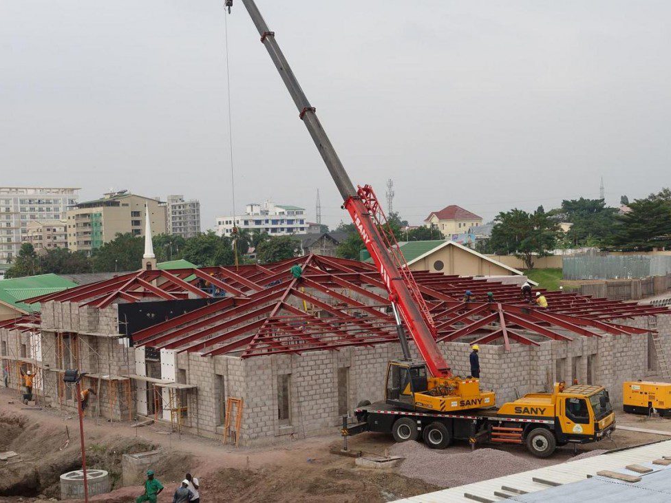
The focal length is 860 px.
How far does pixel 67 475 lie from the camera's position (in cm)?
2504

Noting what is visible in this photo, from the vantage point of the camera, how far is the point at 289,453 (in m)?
25.1

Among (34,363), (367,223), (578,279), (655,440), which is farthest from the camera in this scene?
(578,279)

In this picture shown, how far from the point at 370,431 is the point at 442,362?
10.1ft

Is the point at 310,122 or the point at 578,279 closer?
the point at 310,122

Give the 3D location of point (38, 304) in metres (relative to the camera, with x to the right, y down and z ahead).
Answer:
(-21.92, 3.92, 63.74)

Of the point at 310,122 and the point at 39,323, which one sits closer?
the point at 310,122

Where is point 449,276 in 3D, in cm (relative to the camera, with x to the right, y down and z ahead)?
(586, 131, 4416)

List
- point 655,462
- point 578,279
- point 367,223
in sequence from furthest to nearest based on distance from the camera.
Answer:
1. point 578,279
2. point 367,223
3. point 655,462

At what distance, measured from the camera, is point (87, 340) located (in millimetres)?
33457

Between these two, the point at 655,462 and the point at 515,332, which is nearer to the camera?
the point at 655,462

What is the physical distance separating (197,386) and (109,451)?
341 cm

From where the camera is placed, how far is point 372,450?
24995mm

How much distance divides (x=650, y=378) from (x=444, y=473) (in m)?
17.1

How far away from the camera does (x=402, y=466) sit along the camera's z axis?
22.5 meters

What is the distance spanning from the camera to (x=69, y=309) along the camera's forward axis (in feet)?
112

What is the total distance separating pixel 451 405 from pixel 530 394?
2553mm

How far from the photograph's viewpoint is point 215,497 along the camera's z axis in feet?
72.4

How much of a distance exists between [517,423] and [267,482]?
695cm

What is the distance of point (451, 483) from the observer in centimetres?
2077

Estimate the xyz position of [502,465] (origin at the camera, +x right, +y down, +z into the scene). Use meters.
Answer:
(4.18, 5.35, 21.49)

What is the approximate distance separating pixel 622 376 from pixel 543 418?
1023 cm

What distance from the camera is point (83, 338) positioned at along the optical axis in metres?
33.6
